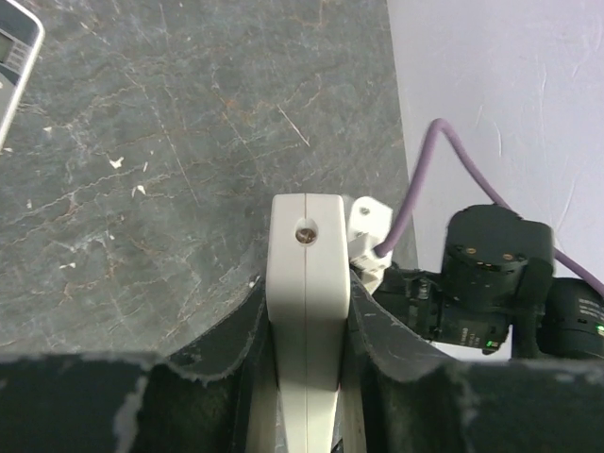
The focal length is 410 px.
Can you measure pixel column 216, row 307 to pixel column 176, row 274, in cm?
Roughly 5.1 centimeters.
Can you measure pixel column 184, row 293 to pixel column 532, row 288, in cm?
Roughly 25.5 centimeters.
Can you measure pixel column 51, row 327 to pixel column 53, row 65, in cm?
Roughly 16.1 centimeters.
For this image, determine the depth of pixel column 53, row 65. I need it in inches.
Roughly 10.1 inches.
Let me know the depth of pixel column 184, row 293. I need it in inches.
Roughly 12.9 inches.
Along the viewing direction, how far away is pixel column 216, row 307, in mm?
Roughly 354 millimeters.
